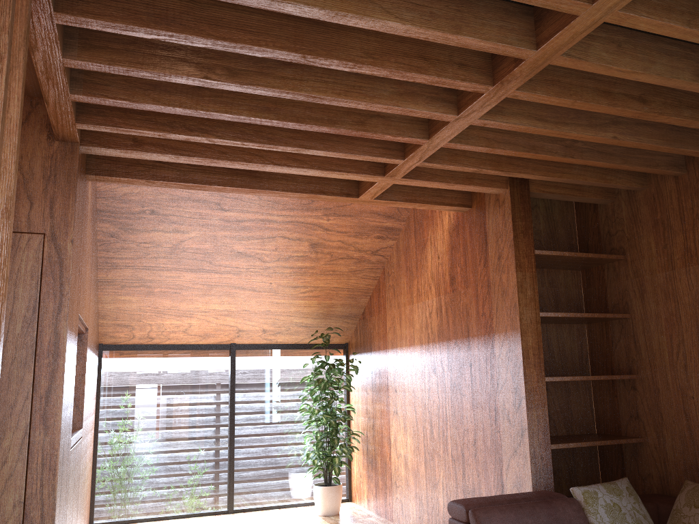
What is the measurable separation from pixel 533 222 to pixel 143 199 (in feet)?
9.07

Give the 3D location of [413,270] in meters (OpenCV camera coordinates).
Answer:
(0.44, 0.04, 4.89)

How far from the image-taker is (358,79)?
8.23 feet

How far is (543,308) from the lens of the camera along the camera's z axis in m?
4.11

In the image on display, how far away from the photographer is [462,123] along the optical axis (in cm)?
273

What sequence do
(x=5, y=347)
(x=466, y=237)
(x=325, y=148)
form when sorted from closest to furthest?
(x=5, y=347) → (x=325, y=148) → (x=466, y=237)

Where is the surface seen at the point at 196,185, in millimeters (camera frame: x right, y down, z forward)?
(-938, -458, 3480)

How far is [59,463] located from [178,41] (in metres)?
1.81

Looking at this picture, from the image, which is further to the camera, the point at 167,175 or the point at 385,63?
the point at 167,175

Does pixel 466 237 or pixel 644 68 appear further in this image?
pixel 466 237

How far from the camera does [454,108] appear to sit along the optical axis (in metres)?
2.65

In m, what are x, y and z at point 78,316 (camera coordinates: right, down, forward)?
(-1.48, 0.27, 3.18)

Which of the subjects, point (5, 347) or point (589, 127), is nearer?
point (5, 347)

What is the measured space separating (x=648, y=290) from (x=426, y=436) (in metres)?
1.90

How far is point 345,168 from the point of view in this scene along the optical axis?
3334mm

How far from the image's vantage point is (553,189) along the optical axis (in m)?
3.82

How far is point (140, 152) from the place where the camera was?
2.96 metres

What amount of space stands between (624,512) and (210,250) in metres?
3.39

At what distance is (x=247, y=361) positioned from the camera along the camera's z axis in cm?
591

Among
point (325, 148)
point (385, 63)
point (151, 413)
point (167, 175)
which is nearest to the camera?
point (385, 63)

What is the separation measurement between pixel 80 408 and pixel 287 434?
2.42 meters

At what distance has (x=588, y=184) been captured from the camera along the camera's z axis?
12.0 feet

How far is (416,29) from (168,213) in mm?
2976
